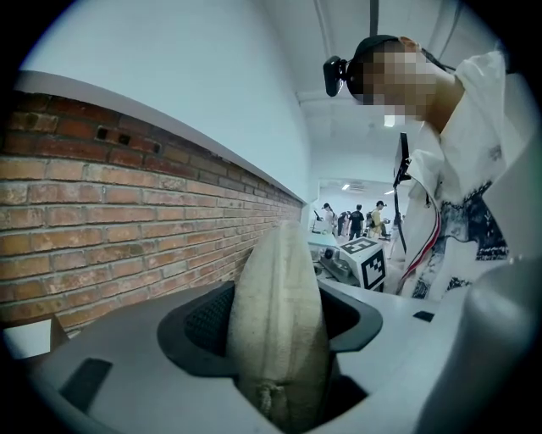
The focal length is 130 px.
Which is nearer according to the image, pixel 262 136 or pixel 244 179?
pixel 262 136

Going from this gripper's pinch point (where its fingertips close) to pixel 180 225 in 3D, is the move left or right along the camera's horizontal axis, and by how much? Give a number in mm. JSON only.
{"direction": "left", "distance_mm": 376}

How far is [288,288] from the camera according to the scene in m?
0.085

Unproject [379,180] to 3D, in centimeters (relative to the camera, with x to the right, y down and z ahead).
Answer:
(246.8, -89.8, 230.0)

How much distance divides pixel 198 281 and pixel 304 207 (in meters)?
2.621

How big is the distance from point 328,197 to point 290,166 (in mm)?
3477

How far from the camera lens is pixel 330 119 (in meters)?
1.904

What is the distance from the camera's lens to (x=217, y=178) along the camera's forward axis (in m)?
0.616

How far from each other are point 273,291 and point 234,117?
649mm

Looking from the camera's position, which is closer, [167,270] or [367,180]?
[167,270]

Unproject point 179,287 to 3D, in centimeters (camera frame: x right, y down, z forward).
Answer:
(-40.1, 29.9, 45.3)

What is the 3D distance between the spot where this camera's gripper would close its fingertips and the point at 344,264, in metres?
0.126

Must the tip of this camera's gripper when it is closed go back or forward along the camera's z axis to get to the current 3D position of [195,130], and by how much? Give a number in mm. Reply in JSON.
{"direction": "forward", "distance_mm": 218}

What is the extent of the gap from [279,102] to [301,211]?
2198mm

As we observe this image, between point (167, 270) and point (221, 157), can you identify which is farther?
point (221, 157)

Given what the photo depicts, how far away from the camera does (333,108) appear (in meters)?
1.579

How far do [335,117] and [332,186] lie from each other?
8.475 feet

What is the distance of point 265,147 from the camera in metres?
0.761

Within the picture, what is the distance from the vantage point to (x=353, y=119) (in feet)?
5.626

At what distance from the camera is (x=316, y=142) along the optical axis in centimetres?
264.4

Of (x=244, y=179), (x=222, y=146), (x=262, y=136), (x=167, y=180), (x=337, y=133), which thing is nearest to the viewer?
(x=167, y=180)

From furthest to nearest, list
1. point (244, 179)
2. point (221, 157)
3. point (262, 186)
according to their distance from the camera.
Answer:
point (262, 186) > point (244, 179) > point (221, 157)

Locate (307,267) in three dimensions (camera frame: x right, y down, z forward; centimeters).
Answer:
(3.1, 3.9, 9.9)

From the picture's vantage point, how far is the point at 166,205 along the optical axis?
398 millimetres

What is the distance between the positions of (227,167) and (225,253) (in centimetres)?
50.6

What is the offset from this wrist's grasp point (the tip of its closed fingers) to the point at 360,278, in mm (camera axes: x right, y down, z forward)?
(114, 26, 34)

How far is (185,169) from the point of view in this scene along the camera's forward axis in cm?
44.9
